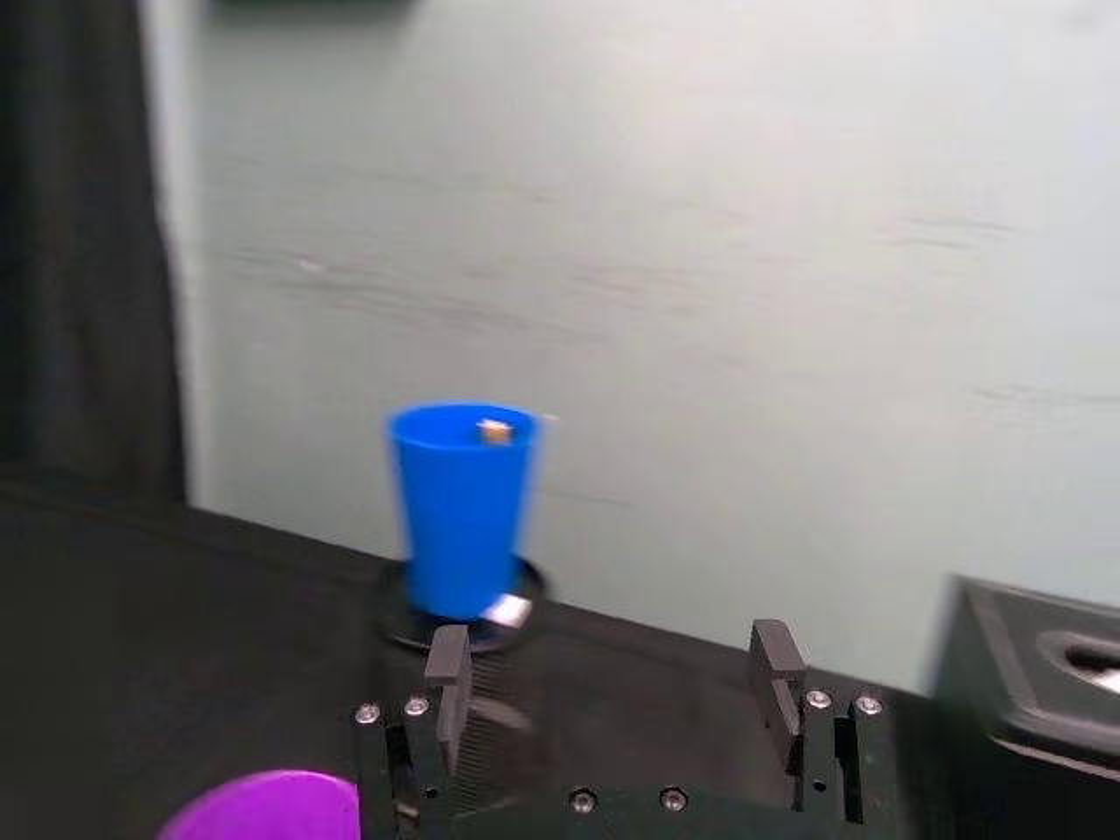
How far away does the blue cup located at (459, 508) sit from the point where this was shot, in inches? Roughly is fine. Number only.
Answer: 11
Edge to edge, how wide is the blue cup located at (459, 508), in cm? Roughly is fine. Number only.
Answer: 5
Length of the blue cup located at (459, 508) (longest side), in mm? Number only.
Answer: 96
